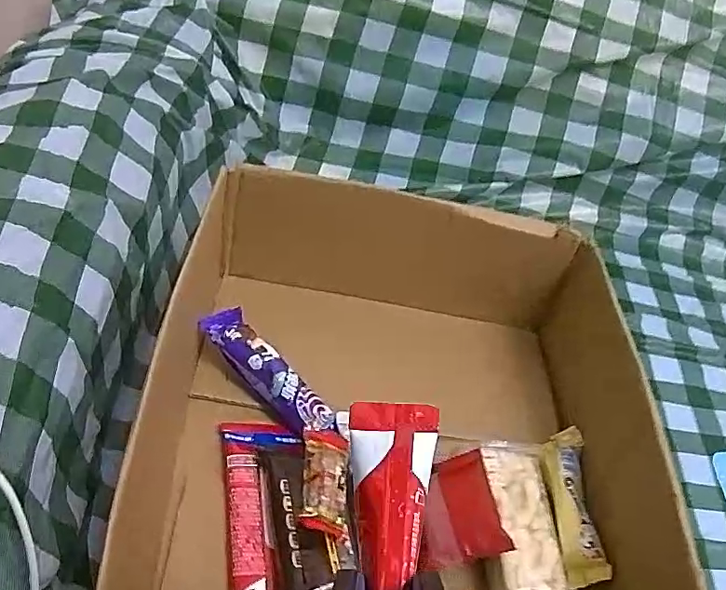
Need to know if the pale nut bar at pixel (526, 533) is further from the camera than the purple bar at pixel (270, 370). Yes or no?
no
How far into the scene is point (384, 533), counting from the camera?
0.150 meters
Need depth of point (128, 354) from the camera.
0.469 meters
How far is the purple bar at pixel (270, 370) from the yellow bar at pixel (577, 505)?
0.212 meters
